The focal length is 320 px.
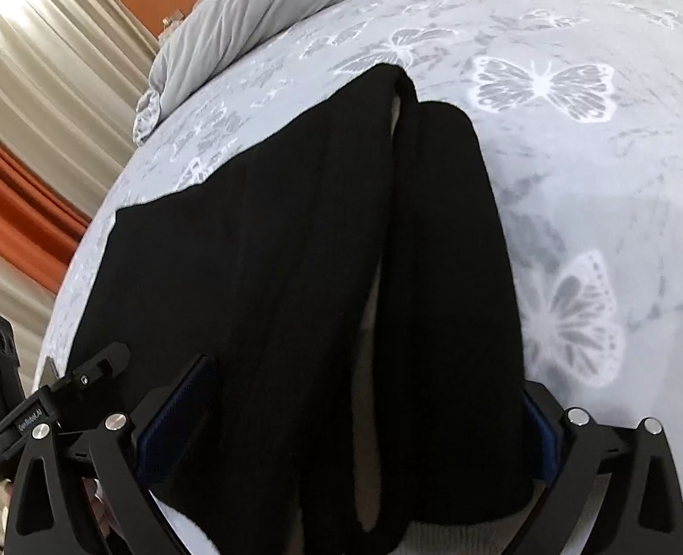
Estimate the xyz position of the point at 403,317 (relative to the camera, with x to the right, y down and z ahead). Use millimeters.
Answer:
(21, 13, 103)

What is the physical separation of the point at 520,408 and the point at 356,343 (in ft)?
0.19

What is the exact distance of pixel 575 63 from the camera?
13.8cm

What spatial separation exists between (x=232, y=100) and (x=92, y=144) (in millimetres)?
1444

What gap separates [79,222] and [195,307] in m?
1.53

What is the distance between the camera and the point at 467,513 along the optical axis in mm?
70

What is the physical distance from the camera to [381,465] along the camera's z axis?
89 millimetres

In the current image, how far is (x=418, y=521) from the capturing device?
77 mm

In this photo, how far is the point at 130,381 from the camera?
0.508 feet

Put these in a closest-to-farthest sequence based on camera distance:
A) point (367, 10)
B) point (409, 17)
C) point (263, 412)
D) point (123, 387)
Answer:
point (263, 412)
point (123, 387)
point (409, 17)
point (367, 10)

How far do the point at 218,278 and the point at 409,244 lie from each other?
109 mm

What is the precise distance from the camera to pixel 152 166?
0.54 m

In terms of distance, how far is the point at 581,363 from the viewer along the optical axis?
0.08 meters

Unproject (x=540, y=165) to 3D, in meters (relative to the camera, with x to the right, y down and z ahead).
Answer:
(0.097, -0.053, 0.124)

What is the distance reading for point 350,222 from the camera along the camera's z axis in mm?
113

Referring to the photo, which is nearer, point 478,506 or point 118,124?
point 478,506

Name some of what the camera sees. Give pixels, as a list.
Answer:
- pants (294, 260)

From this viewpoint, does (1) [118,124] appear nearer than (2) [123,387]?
No
